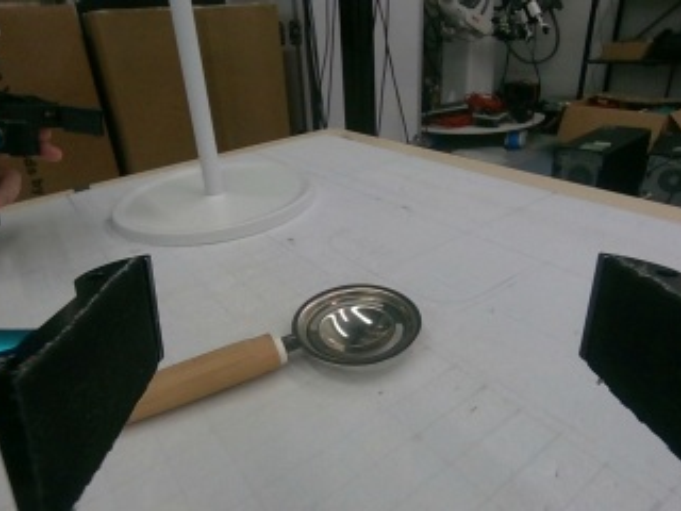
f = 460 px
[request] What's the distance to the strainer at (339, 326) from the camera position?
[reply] Approximately 26.4 cm.
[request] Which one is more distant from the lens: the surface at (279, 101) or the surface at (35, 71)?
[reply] The surface at (279, 101).
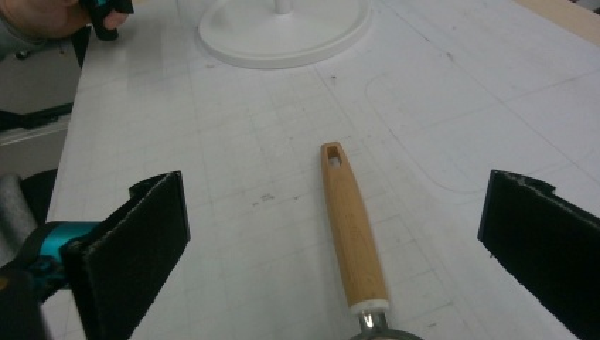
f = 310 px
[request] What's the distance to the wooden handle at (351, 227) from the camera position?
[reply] Approximately 17.8 cm.
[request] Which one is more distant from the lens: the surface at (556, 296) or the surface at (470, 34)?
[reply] The surface at (470, 34).
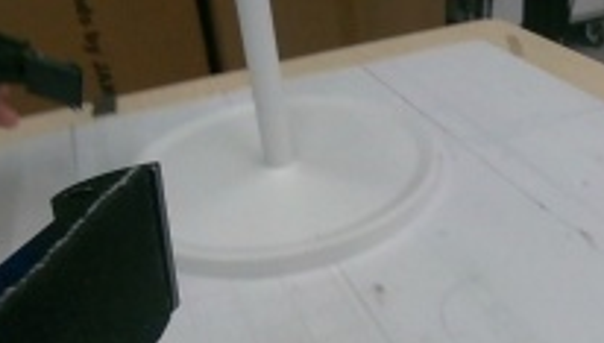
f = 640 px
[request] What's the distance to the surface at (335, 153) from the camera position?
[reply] Approximately 43.1 cm.
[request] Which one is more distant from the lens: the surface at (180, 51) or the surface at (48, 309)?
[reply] The surface at (180, 51).
